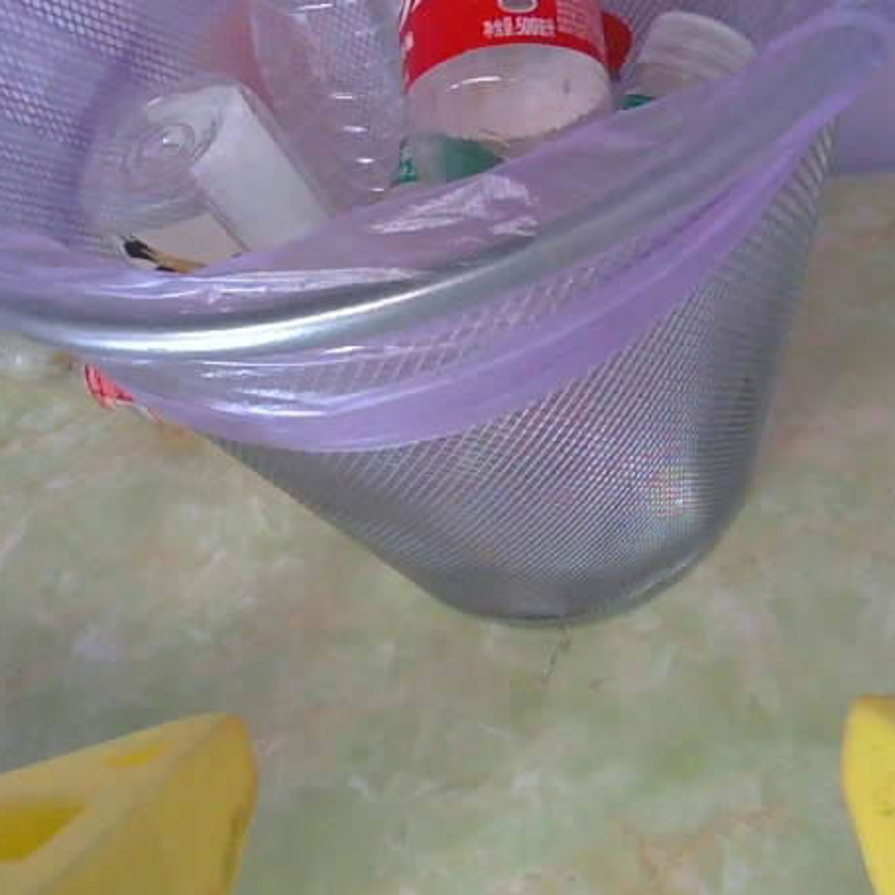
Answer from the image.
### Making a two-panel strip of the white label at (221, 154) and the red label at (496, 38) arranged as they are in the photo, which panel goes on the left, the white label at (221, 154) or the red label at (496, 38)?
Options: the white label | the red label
the white label

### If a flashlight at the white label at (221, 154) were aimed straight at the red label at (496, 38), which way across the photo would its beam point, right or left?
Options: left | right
right

